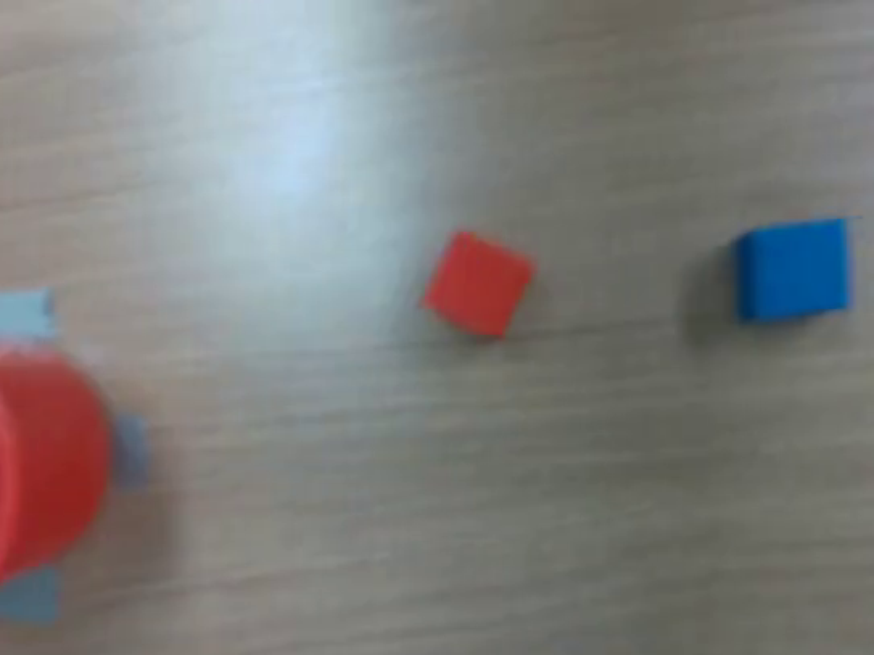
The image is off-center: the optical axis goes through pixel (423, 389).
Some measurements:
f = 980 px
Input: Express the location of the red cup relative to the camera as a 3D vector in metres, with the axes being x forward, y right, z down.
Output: (0.260, -0.109, 0.008)
